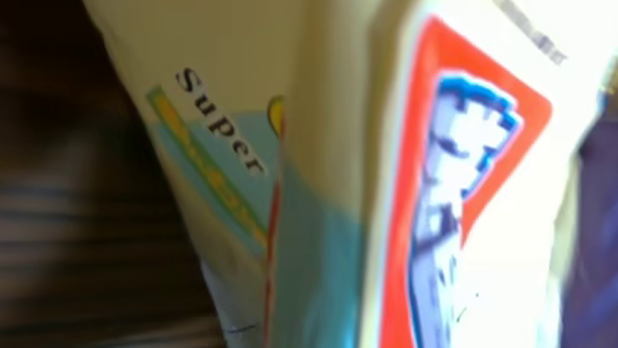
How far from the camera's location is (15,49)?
0.264 ft

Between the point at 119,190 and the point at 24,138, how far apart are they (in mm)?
17

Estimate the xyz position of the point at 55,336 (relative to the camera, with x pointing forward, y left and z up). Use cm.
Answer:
(9.2, 4.8, -3.1)

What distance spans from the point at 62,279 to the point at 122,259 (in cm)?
1.1

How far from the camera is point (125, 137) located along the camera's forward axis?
0.092 m

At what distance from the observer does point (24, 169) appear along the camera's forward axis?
0.276 ft

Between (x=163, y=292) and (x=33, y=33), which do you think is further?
(x=163, y=292)

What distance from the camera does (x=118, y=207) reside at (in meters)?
0.093

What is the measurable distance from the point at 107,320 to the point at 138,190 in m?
0.027

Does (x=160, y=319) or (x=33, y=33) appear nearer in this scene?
(x=33, y=33)

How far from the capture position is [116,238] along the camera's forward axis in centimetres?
9.4

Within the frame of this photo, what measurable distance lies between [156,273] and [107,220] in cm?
1.5

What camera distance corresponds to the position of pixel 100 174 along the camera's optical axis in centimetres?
9.0

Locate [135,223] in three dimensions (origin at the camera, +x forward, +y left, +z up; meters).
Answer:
(0.096, 0.034, -0.010)

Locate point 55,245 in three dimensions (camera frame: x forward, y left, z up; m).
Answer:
(0.089, 0.045, -0.013)

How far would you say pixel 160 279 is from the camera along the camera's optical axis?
100 mm

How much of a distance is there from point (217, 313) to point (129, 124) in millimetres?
45

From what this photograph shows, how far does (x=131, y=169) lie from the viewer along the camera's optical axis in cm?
9.3

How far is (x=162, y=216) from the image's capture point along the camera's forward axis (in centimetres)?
9.8
